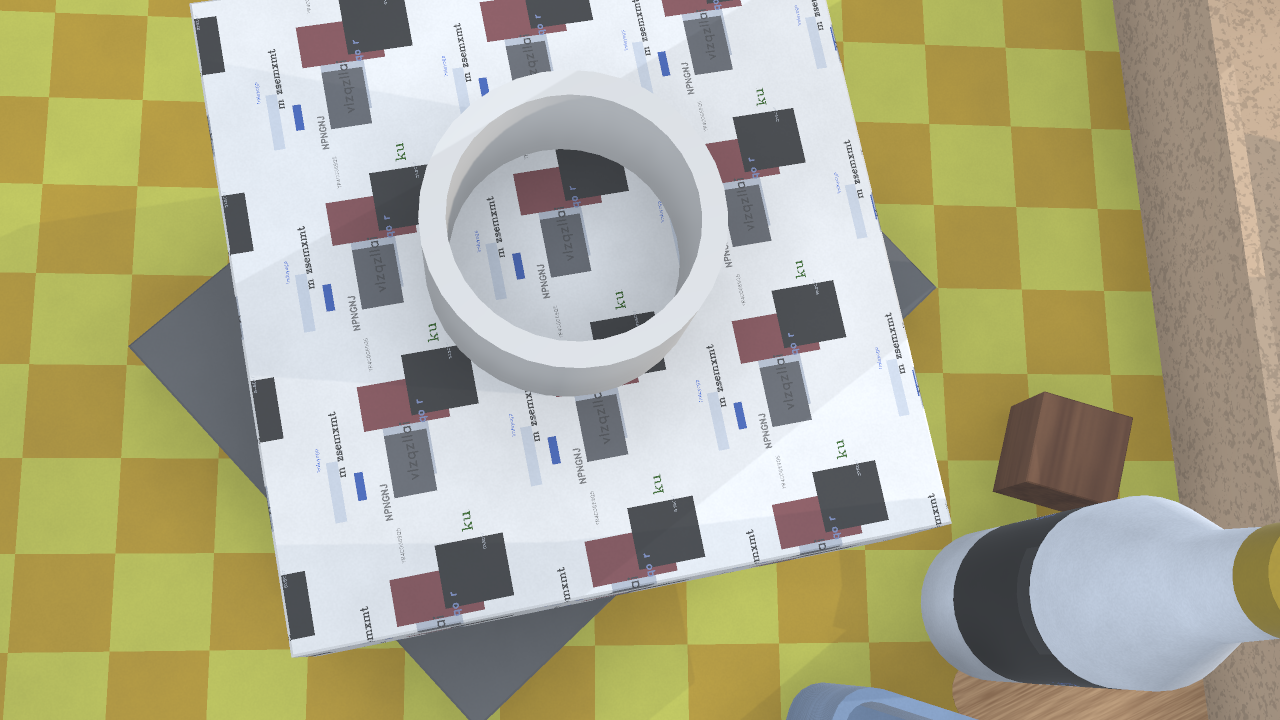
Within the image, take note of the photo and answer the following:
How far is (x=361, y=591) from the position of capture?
0.439 meters

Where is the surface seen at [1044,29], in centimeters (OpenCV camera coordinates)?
(17.9, -14.6, 62.9)

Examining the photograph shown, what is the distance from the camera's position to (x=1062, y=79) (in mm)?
625

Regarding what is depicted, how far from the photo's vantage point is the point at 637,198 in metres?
0.474

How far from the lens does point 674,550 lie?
0.452 metres

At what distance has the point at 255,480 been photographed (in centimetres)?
51.8

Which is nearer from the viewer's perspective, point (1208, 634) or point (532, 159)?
point (1208, 634)

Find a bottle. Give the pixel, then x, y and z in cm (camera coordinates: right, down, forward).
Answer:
(1103, 596), at (13.7, 7.0, 42.0)

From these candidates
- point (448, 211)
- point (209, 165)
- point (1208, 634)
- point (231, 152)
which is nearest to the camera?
point (1208, 634)

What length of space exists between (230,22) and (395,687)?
251 millimetres

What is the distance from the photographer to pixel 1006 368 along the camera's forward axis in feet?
1.954

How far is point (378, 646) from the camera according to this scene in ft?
1.787

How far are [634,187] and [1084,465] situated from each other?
0.215 m

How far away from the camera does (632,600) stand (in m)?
0.559

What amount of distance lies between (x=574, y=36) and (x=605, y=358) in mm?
130

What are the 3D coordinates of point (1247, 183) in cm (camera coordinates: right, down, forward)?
(23.2, -6.7, 54.2)

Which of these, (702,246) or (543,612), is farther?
(543,612)

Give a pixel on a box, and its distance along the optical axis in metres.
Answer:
[556, 251], 0.467 metres

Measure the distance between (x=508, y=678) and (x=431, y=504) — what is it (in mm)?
99
